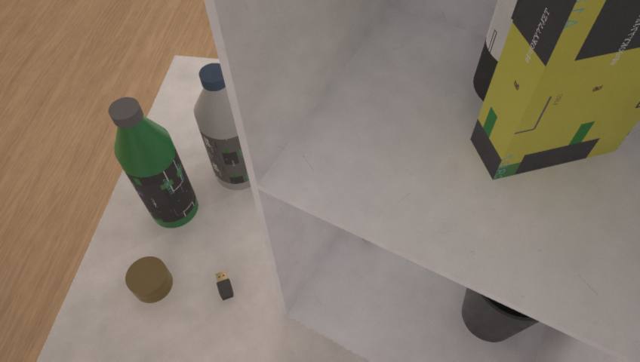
(1) Now find how far the cylinder at (149, 279) is from the spot at pixel (367, 68).
Solution: Roughly 346 millimetres.
(2) From this vantage point, how far off is the cylinder at (149, 279)?
Solution: 557 millimetres from the camera.
(3) Compare the bottle at (220, 130) with the spot at pixel (376, 198): which one is closer to the camera?
Solution: The nearer one is the spot at pixel (376, 198).
